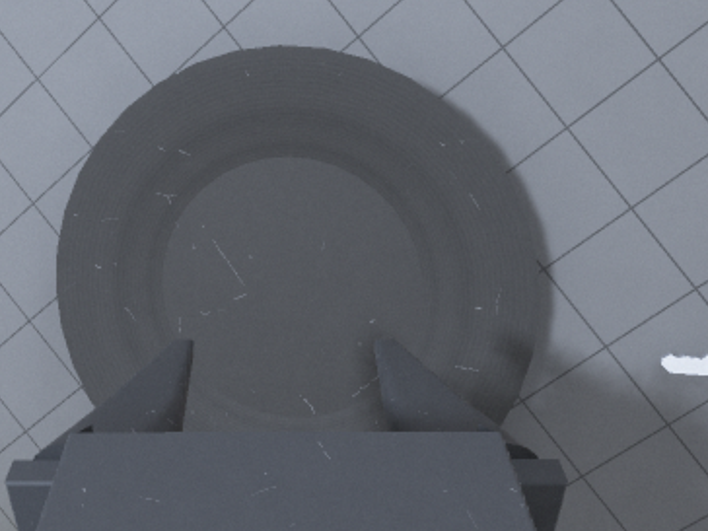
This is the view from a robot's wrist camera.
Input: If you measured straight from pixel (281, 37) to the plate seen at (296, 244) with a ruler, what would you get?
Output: 76 millimeters
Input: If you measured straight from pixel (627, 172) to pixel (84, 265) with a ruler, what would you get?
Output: 201 millimeters
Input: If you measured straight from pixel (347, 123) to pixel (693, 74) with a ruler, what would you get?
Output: 115 millimeters
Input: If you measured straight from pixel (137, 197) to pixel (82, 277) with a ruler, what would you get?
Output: 38 millimeters
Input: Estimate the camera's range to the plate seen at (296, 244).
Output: 281 millimeters
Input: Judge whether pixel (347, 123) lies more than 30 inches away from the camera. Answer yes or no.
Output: no
